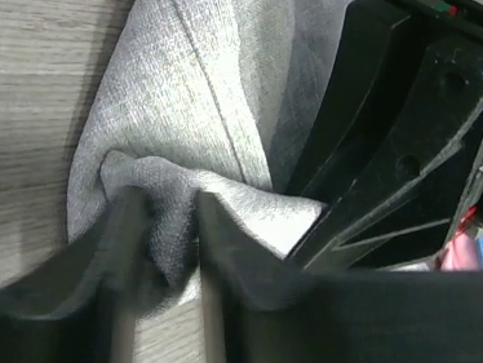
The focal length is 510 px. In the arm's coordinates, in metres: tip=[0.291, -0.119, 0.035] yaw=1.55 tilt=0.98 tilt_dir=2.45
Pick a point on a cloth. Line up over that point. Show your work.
Cloth: at (204, 58)
Where the gripper would land: (114, 184)
Gap right in the image ≈ 0.020 m
Gap up in the image ≈ 0.040 m
Image right, in the arm's axes = (cos(yaw), sin(yaw)) = (cos(1.55), sin(1.55)) = (0.021, 1.000)
Image up, in the arm's axes = (-sin(yaw), cos(yaw)) = (-1.000, 0.021)
Move = gap right · image right + gap up · image up = 0.020 · (0.021, 1.000) + 0.040 · (-1.000, 0.021) = (-0.040, 0.021) m
Target = tip + move = (0.291, -0.119) + (-0.040, 0.021) = (0.251, -0.098) m
Length of the move = √((-0.040)² + 0.021²) = 0.045 m
Lined up before moving (within 0.02 m)? 0.045 ≥ 0.02, so no
